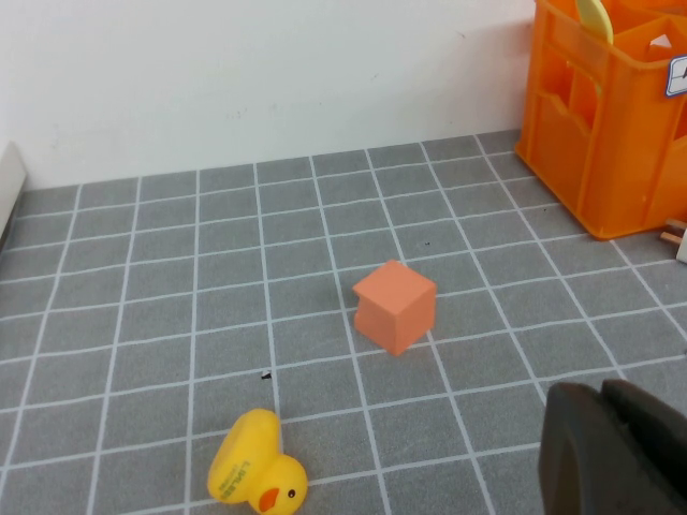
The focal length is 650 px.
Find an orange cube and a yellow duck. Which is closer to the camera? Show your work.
Orange cube: at (395, 306), depth: about 37.6 cm
Yellow duck: at (256, 469), depth: about 30.6 cm
Compare the depths: 30.6 < 37.6
Closer: yellow duck
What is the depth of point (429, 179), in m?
0.542
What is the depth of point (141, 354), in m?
0.413
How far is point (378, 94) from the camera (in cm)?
55.5
